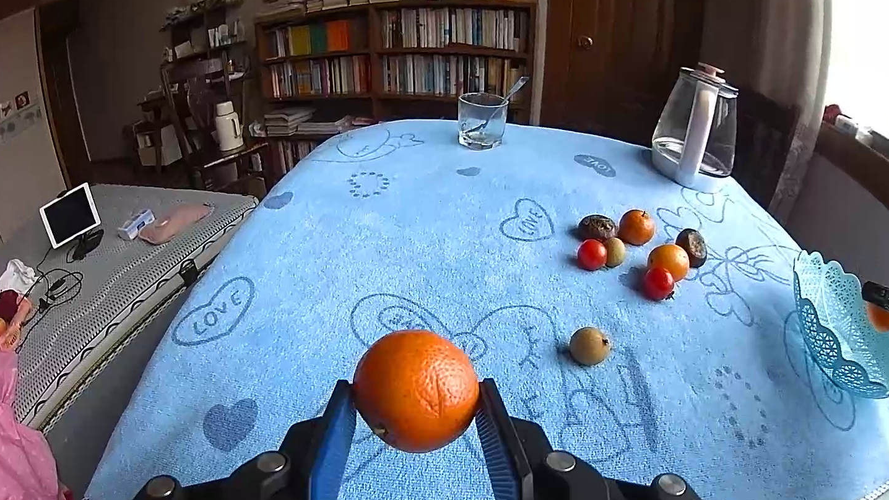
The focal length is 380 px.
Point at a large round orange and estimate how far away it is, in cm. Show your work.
Position in the image: (413, 379)
Edge pixels: (366, 353), (466, 428)
Size in the image = sqrt((466 - 366)^2 + (428 - 353)^2) = 125 px
Physical size ≈ 3.6 cm
Depth = focal length * physical size / size in the image = 380 * 3.6 / 125 = 10.9 cm
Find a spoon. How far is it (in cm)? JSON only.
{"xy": [496, 111], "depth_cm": 50.6}
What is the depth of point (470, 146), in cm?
53.8
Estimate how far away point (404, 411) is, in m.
0.098
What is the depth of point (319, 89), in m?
1.996
